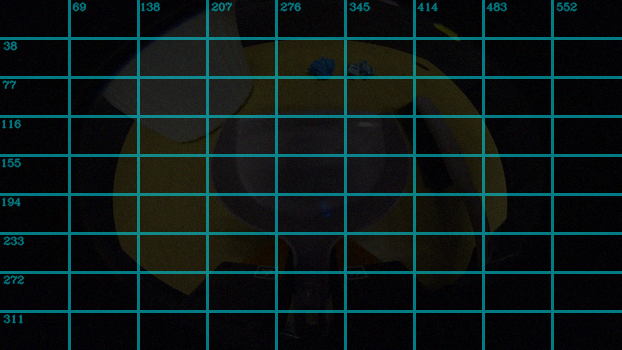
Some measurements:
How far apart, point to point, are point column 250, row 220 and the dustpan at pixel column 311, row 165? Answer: About 0.089 m, straight-line.
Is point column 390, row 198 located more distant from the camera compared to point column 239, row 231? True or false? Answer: False
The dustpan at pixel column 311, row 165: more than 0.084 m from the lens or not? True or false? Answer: True
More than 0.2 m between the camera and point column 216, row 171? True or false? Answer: False
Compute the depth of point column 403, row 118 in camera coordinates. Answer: Approximately 0.189 m.
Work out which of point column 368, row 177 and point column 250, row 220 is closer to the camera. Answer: Point column 250, row 220, I think.
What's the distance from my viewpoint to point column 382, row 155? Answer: It's 0.157 m away.
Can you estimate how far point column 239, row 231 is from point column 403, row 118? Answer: Somewhere around 0.281 m.
